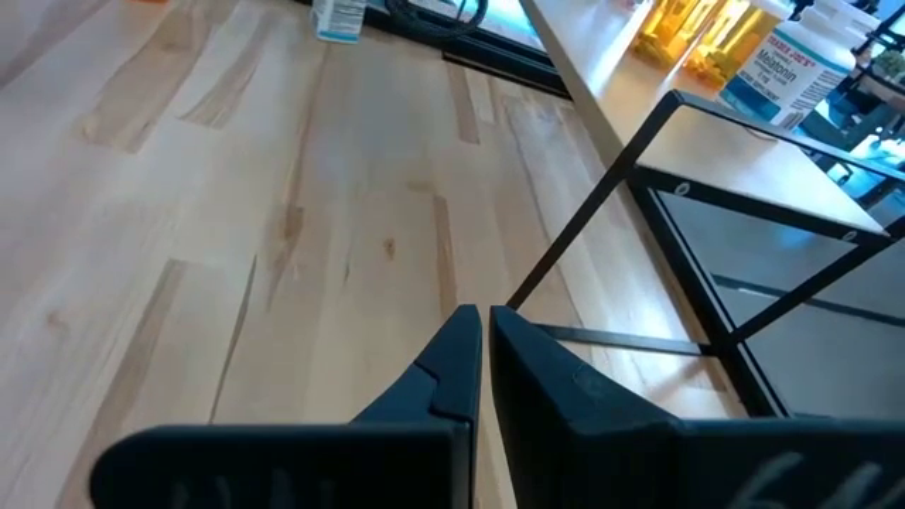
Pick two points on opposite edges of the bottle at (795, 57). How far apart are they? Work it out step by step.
True span ≈ 5.2 cm
Edge pixels: (771, 34), (831, 90)
Span in pixels = sqrt((831 - 771)^2 + (90 - 34)^2) = 82 px
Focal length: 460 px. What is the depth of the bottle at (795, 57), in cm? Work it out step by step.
Distance = focal length * true span / span in pixels = 460 * 5.2 / 82 = 29.2 cm
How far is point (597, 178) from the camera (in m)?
0.503
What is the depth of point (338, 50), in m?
0.492
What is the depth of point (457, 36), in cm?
58.2
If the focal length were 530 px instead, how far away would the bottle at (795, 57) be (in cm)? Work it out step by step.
Distance = focal length * true span / span in pixels = 530 * 5.2 / 82 = 33.6 cm
